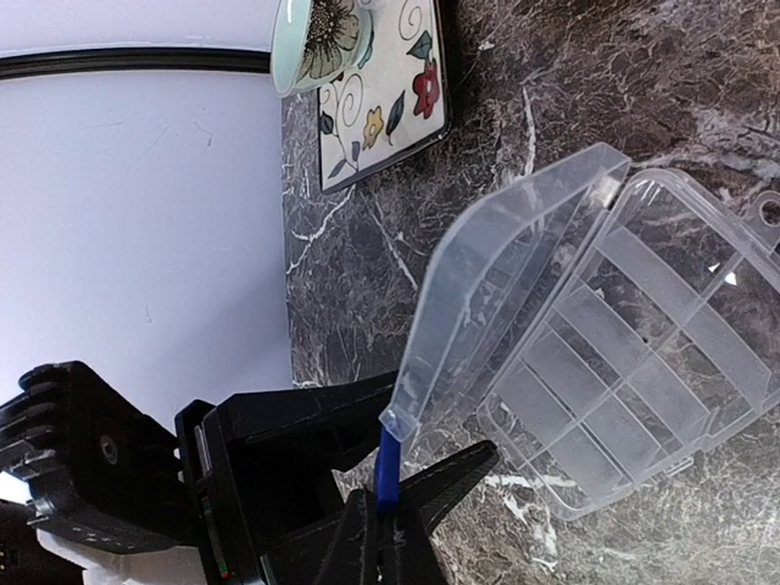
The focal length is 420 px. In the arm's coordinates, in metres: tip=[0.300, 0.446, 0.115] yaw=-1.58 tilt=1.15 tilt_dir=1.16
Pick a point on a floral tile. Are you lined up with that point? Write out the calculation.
Floral tile: at (385, 110)
Spot straight below the gripper: (379, 505)
Offset right in the image ≈ -0.176 m
Offset up in the image ≈ 0.166 m
Image right, in the arm's axes = (cos(yaw), sin(yaw)) = (cos(-1.58), sin(-1.58)) = (-0.009, -1.000)
Image up, in the arm's axes = (-sin(yaw), cos(yaw)) = (1.000, -0.009)
Move = offset right * image right + offset up * image up = -0.176 * (-0.009, -1.000) + 0.166 * (1.000, -0.009) = (0.168, 0.175) m
Goal = tip + move = (0.300, 0.446) + (0.168, 0.175) = (0.468, 0.621) m
Length of the move = sqrt(0.168^2 + 0.175^2) = 0.243 m
Lined up (within 0.02 m)? 0.243 >= 0.02, so no
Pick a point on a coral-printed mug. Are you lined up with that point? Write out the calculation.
Coral-printed mug: at (321, 35)
Spot straight below the gripper: (379, 505)
Offset right in the image ≈ -0.172 m
Offset up in the image ≈ 0.216 m
Image right, in the arm's axes = (cos(yaw), sin(yaw)) = (cos(-1.58), sin(-1.58)) = (-0.009, -1.000)
Image up, in the arm's axes = (-sin(yaw), cos(yaw)) = (1.000, -0.009)
Move = offset right * image right + offset up * image up = -0.172 * (-0.009, -1.000) + 0.216 * (1.000, -0.009) = (0.218, 0.170) m
Goal = tip + move = (0.300, 0.446) + (0.218, 0.170) = (0.518, 0.616) m
Length of the move = sqrt(0.218^2 + 0.170^2) = 0.276 m
Lined up (within 0.02 m)? 0.276 >= 0.02, so no
